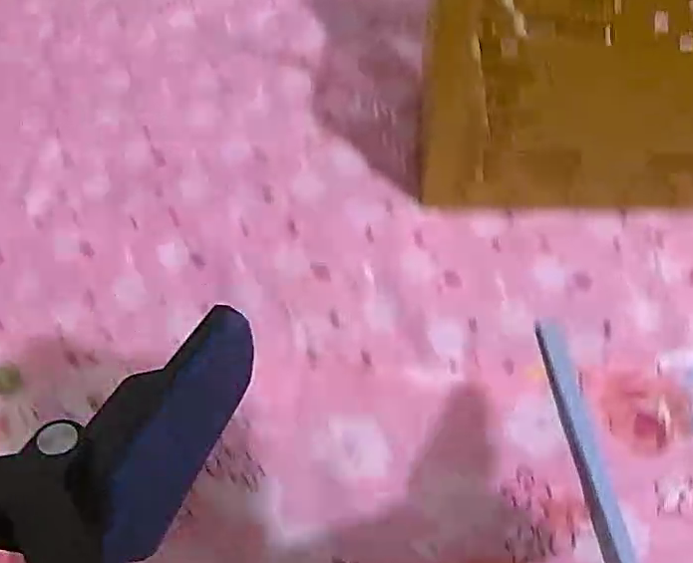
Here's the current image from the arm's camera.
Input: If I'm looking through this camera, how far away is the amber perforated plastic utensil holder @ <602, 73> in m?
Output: 0.195
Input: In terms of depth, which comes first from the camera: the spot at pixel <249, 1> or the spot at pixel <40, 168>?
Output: spot at pixel <40, 168>
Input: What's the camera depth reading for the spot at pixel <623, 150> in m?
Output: 0.226
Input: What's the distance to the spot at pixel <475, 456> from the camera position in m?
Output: 0.204
